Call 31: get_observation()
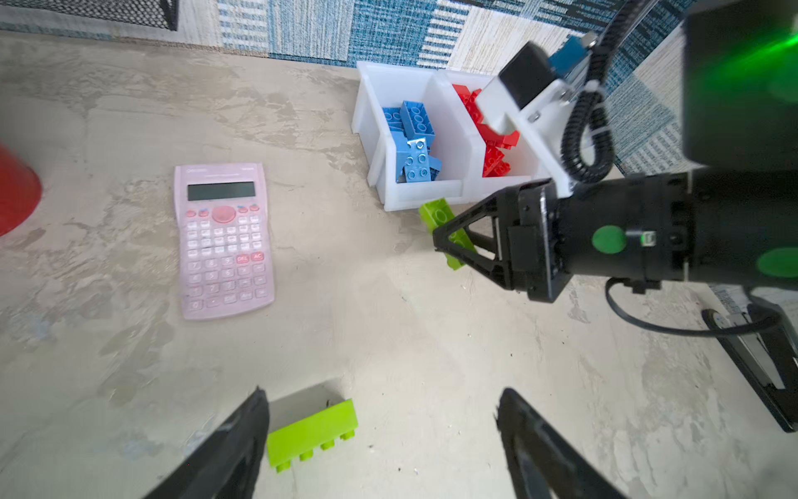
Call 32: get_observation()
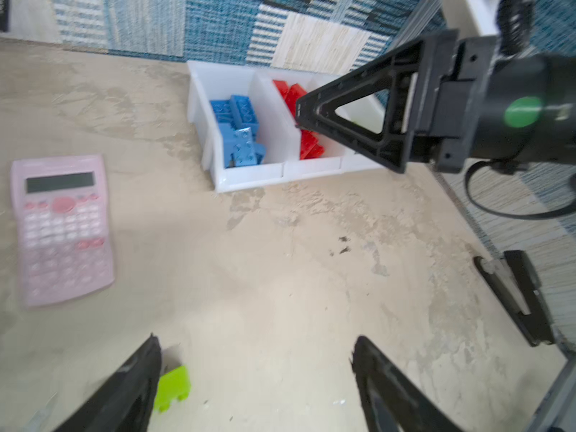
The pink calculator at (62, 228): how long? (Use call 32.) 15.3 cm
